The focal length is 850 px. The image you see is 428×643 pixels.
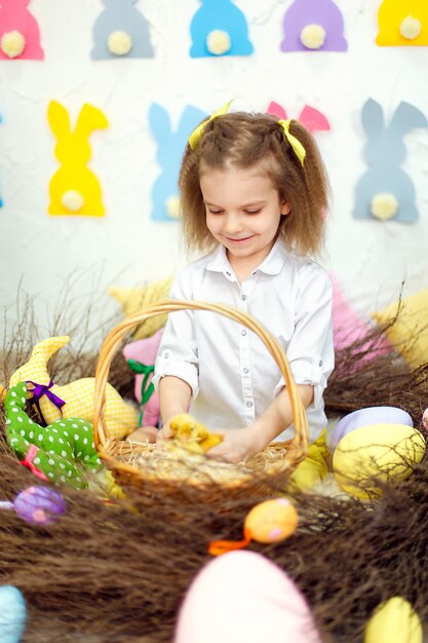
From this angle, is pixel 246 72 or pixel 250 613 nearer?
pixel 250 613

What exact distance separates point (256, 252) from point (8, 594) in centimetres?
77

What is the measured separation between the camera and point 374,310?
8.08 feet

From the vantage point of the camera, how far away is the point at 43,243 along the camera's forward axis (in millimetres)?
2654

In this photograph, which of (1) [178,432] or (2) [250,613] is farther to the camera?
(1) [178,432]

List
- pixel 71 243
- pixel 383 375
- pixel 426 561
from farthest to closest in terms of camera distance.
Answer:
pixel 71 243
pixel 383 375
pixel 426 561

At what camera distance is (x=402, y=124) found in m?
2.34

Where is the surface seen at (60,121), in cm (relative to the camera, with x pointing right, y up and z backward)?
(-46, 60, -254)

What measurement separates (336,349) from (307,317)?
0.55 meters

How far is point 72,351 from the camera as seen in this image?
7.14 ft

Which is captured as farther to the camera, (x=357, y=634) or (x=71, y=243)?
(x=71, y=243)

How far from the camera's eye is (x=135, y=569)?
1.22 metres

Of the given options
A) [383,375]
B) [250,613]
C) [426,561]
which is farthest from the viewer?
[383,375]

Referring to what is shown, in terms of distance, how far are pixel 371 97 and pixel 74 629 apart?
5.46 ft

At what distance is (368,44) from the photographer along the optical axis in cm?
232

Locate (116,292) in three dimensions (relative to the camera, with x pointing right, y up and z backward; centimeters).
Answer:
(-27, 8, -235)

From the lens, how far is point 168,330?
172 centimetres

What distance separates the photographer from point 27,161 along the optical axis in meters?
2.60

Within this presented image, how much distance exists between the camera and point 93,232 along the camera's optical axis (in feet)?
8.56

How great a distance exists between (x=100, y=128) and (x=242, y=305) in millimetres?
1102

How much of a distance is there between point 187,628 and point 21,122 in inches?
73.7

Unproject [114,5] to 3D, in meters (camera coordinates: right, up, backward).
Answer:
(-0.29, 0.91, -2.44)

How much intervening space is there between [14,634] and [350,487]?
0.60 m
